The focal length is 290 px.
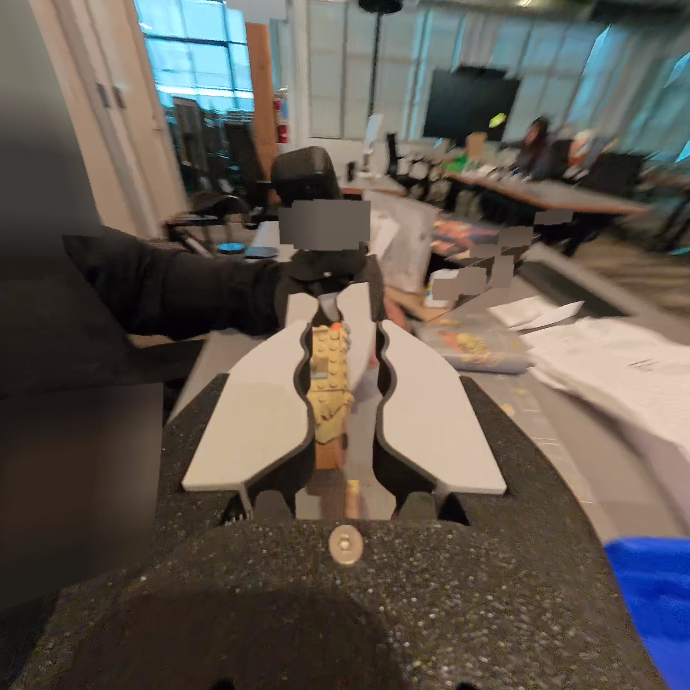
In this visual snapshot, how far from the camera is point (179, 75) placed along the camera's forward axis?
4.70 m

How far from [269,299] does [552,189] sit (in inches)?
127.95

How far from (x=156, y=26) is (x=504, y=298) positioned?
678.0 centimetres

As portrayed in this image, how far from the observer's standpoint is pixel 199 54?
4.62 m

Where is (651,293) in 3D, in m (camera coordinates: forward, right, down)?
(2.634, 2.788, -0.469)

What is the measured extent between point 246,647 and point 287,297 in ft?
0.75

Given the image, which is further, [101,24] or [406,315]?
[101,24]

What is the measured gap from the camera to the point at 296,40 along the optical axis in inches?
192.62

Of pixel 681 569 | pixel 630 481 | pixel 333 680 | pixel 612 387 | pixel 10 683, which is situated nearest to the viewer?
pixel 333 680

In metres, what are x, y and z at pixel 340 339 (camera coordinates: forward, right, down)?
(0.186, -0.003, -0.004)

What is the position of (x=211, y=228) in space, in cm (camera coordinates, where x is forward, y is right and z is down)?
(319.4, -147.3, -128.3)

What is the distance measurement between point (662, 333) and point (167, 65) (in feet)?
22.56

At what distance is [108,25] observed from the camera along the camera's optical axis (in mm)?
2483

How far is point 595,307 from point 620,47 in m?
7.70

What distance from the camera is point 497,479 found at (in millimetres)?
64

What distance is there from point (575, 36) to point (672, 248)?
4.24 m

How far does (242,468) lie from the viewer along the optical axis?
0.07 metres

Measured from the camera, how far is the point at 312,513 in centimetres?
21.9

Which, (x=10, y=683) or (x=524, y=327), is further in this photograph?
(x=524, y=327)

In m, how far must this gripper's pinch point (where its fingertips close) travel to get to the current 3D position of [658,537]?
0.30

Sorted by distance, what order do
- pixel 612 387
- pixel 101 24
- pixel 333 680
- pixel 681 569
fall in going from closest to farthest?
1. pixel 333 680
2. pixel 681 569
3. pixel 612 387
4. pixel 101 24

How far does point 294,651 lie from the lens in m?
0.04

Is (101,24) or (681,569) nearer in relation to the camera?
(681,569)

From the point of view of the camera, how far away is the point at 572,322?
46.9 centimetres

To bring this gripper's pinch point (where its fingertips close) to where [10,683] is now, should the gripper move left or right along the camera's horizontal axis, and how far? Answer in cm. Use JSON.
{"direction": "left", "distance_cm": 18.0}

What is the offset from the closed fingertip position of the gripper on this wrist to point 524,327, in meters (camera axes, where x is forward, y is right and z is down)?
(0.273, 0.259, -0.015)

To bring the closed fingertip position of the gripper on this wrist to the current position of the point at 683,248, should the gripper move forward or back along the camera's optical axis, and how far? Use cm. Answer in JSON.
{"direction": "forward", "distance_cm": 360.2}
